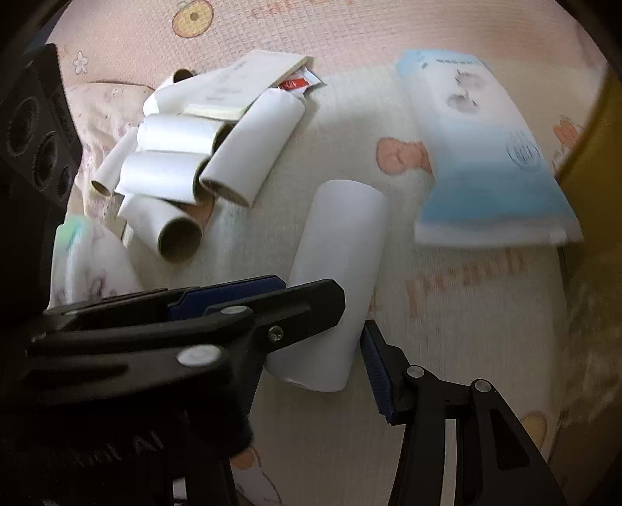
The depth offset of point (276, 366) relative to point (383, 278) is -32 mm.
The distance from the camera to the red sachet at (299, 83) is 200 mm.
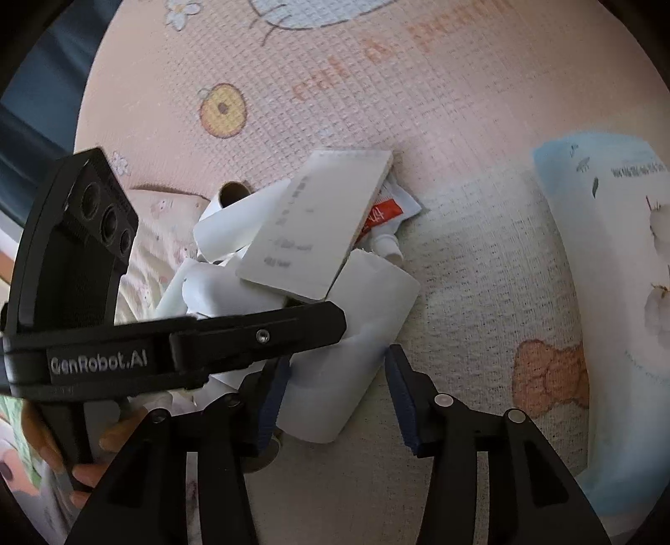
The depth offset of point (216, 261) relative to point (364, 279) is 73 mm.
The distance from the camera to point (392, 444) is 117 mm.
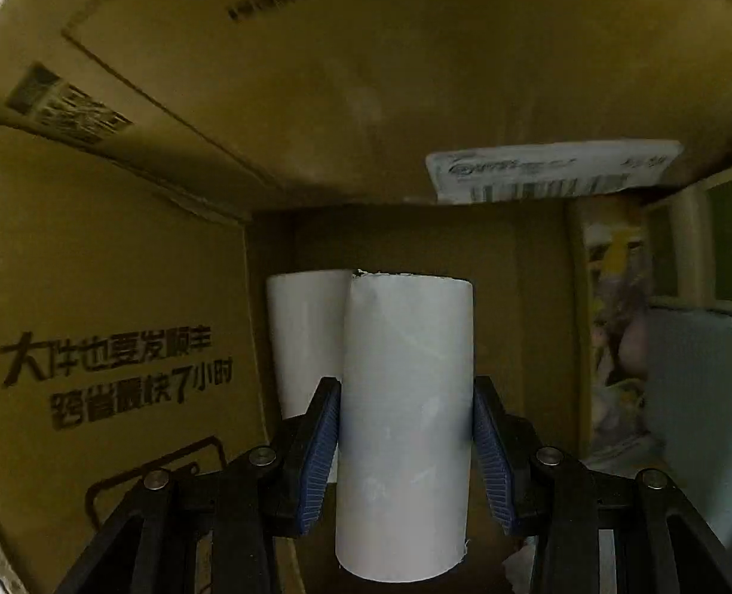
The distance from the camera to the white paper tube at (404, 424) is 96 mm.
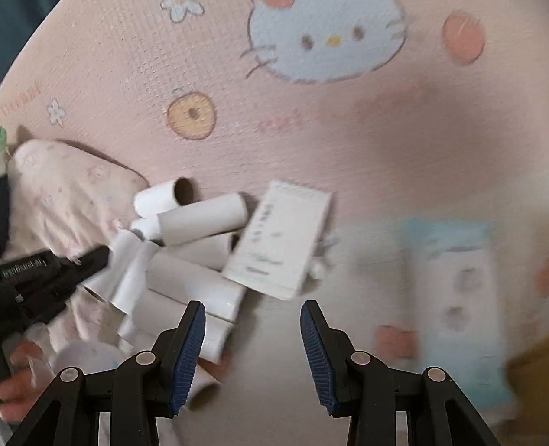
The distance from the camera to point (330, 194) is 320 mm.
